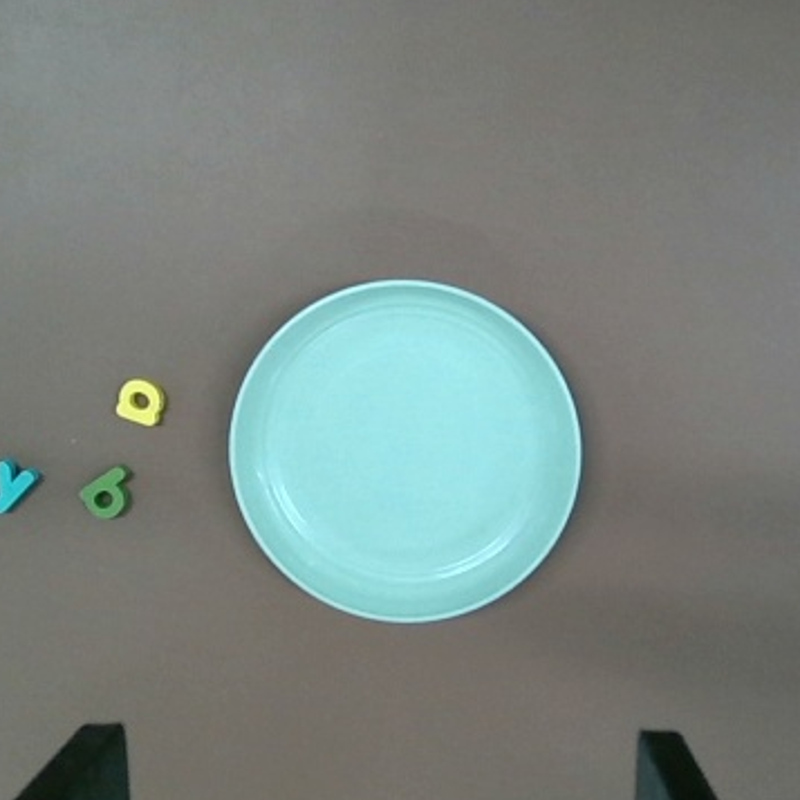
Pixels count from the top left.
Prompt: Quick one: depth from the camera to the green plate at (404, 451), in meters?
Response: Its depth is about 0.509 meters.

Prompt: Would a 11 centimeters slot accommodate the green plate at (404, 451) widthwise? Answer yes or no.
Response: no

